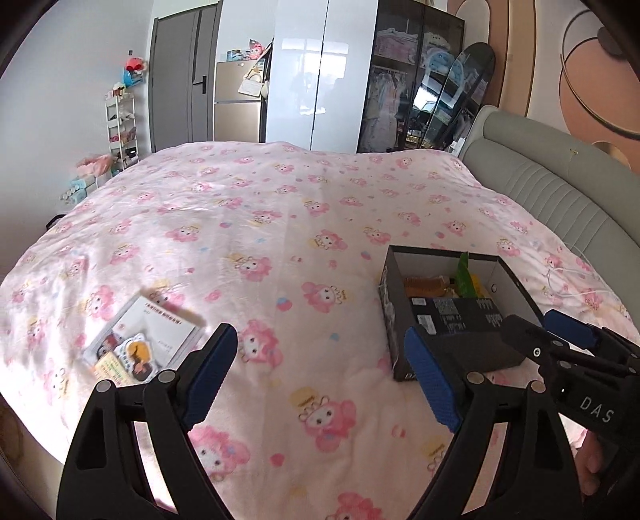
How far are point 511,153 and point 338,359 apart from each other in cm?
128.9

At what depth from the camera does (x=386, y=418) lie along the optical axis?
281 mm

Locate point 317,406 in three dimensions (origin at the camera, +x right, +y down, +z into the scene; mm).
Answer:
(-1, 197, 291)

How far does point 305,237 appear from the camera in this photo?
614 mm

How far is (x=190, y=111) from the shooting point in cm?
205.9

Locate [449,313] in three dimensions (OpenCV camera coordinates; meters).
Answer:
(0.223, 0.090, 0.370)

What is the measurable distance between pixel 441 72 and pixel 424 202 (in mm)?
1626

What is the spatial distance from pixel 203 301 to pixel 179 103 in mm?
2752

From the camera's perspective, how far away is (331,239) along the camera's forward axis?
0.63 metres

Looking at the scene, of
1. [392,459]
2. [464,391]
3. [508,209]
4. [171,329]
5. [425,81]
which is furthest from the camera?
[425,81]

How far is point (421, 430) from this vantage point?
262 millimetres

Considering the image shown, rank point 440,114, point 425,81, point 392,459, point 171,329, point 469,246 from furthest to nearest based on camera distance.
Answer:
point 440,114 > point 425,81 > point 469,246 > point 171,329 > point 392,459

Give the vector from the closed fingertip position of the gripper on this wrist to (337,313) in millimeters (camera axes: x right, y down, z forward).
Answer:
(34, 60, 303)

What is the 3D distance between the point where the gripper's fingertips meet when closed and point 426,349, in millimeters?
62

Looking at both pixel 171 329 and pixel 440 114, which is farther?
pixel 440 114

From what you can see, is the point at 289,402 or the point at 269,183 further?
the point at 269,183

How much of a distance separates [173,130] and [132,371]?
289.8 cm

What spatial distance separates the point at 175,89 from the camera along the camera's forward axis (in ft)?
6.14

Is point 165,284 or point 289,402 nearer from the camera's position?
point 289,402

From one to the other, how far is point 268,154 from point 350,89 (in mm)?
1149

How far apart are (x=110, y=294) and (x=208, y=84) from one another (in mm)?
2555

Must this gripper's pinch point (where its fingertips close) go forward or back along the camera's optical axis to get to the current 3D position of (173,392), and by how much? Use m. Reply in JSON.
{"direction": "back", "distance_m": 0.065}

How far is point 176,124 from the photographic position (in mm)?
2136

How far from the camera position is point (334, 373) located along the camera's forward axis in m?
0.34

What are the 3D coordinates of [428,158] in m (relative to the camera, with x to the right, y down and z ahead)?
(0.574, -0.536, 1.116)

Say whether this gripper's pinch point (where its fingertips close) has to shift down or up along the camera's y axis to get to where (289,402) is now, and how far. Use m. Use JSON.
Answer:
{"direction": "down", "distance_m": 0.156}

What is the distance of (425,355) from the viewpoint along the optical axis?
83mm
